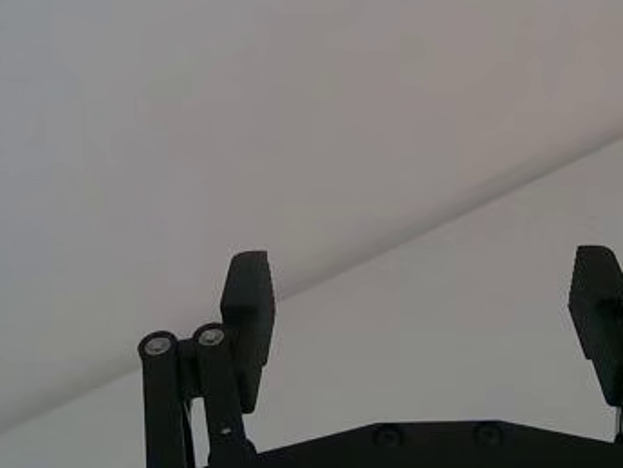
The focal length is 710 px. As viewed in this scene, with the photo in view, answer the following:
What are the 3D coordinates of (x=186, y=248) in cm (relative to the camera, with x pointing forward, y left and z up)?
(37.0, 6.2, -0.7)

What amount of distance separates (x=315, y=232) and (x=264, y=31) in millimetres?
117

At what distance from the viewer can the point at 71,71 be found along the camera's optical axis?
308 millimetres

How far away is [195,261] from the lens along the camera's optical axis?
0.375 meters

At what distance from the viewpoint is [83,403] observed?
0.365 m

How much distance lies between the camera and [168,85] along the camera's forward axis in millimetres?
327

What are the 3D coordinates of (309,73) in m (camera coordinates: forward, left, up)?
(0.354, 0.000, 0.080)

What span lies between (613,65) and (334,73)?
0.199 meters

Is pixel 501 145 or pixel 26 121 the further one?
pixel 501 145

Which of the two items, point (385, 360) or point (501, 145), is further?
point (501, 145)

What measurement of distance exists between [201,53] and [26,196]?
0.099 metres

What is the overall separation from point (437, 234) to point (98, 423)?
195 mm

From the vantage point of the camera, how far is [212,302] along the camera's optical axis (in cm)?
38.9

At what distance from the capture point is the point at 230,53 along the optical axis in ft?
1.088

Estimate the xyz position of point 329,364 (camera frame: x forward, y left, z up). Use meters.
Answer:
(0.312, -0.009, -0.056)

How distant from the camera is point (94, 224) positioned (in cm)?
34.5

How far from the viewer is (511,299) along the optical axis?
1.066 ft

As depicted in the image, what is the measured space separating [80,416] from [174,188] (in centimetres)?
11.7

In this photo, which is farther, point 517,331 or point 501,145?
point 501,145

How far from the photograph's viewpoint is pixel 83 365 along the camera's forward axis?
0.378 metres

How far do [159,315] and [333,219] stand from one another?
4.10 inches
